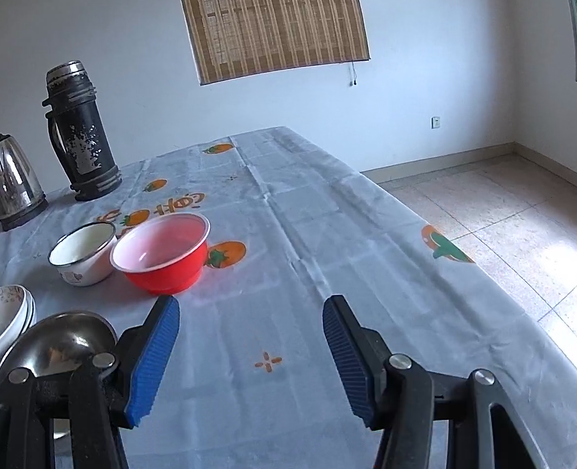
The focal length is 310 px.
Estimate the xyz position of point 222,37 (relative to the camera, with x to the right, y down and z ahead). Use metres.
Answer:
(-0.377, -1.237, 1.597)

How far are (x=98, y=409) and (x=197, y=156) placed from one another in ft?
2.48

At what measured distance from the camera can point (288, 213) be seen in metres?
0.43

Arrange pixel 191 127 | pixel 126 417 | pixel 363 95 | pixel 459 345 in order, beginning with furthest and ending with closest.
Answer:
1. pixel 363 95
2. pixel 191 127
3. pixel 459 345
4. pixel 126 417

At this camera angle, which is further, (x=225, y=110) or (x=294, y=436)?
(x=225, y=110)

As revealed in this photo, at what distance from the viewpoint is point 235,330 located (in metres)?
0.26

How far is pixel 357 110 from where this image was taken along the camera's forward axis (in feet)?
6.63

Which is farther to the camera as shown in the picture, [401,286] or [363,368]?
[401,286]

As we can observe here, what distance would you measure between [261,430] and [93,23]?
2150mm

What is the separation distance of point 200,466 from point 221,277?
20.5 cm

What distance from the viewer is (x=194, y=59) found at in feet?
5.24

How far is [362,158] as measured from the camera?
2.22 meters

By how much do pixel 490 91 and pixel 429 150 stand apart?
96.9 centimetres

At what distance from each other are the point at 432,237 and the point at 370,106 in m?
1.98

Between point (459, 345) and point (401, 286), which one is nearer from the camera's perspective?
point (459, 345)

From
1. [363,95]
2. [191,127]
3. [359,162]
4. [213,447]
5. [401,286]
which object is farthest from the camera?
[359,162]

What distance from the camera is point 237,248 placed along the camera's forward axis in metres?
0.37

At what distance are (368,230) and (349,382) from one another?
0.970 ft

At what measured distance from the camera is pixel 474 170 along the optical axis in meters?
2.35

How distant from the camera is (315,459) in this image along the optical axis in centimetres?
15.7

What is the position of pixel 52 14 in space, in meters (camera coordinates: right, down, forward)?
(-1.456, -1.424, 1.115)

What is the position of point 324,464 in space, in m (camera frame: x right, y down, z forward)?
(0.028, 0.146, 0.153)

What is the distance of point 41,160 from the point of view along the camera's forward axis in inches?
61.83
